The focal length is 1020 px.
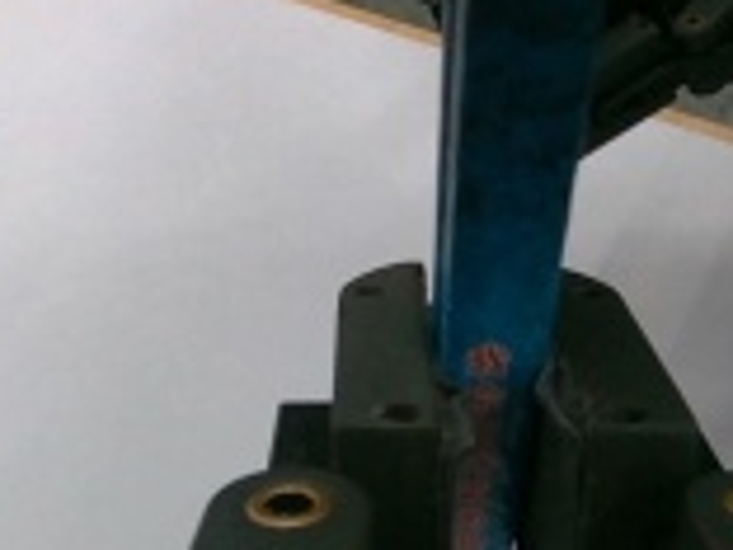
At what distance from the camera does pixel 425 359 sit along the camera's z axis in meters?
0.093

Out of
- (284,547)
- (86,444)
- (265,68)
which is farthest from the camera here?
(265,68)

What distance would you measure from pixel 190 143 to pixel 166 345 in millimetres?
114

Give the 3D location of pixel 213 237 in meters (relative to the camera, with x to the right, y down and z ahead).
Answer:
(-0.057, -0.013, 0.387)

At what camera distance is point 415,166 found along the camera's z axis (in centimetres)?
42.3

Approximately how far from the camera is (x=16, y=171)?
16.21 inches

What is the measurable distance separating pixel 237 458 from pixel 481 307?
237mm

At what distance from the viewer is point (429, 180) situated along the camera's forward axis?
41.6 centimetres

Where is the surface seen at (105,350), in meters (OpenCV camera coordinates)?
(-0.086, 0.025, 0.342)

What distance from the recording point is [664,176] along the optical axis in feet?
1.387

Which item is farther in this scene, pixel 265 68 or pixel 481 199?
pixel 265 68

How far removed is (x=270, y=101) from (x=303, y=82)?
0.067ft

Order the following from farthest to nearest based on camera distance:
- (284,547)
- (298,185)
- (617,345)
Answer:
(298,185)
(617,345)
(284,547)

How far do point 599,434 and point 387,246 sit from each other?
30.6 cm

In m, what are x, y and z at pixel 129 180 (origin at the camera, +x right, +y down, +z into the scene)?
(-0.093, -0.036, 0.411)

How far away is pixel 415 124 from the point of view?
0.444 meters

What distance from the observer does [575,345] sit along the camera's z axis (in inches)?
3.72

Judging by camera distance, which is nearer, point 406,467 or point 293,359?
point 406,467

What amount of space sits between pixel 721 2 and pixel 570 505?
197mm

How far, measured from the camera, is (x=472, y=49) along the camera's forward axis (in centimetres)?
7.2

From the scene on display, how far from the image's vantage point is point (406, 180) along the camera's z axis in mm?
416

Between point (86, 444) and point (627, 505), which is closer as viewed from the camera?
point (627, 505)

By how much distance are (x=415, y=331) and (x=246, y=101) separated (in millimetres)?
368
